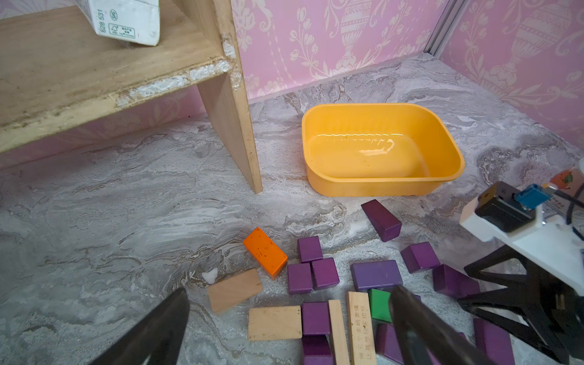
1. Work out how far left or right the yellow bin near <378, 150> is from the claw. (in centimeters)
right by 17.5
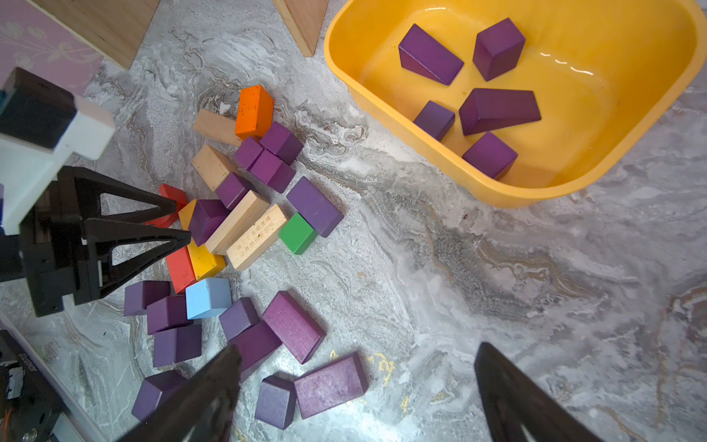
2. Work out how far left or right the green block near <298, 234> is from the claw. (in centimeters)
left by 5.7
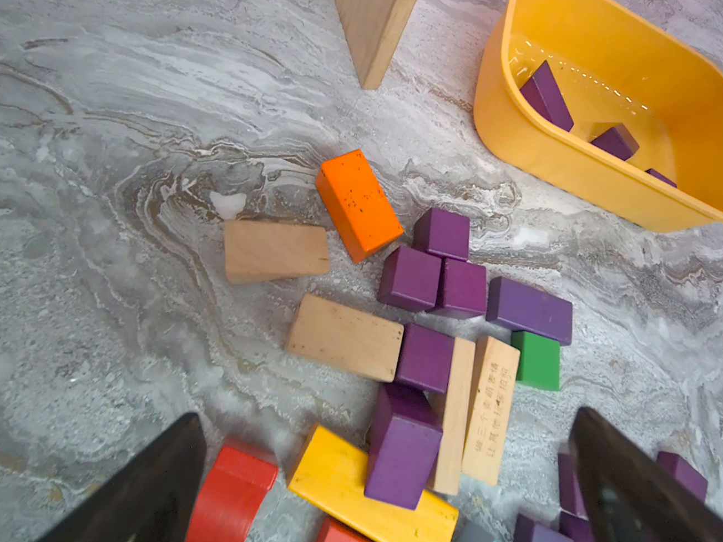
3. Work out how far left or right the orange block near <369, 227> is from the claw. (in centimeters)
left by 1.2
